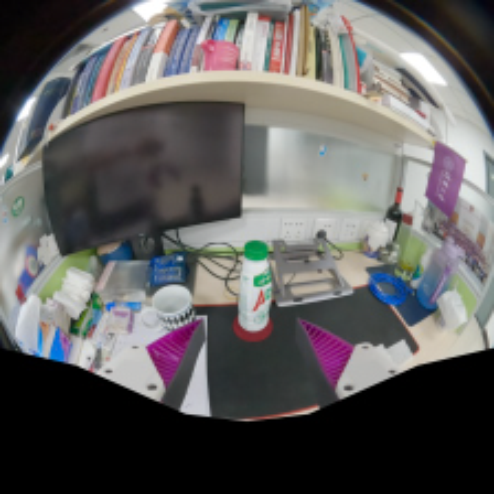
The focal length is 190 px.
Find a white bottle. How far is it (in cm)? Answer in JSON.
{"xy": [256, 292], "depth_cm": 32.9}
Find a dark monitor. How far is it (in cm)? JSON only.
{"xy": [148, 170], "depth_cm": 37.9}
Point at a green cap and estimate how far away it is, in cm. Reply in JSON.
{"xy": [254, 250], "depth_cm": 31.4}
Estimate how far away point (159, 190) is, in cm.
41.6
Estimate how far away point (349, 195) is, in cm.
62.6
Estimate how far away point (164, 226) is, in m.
0.47
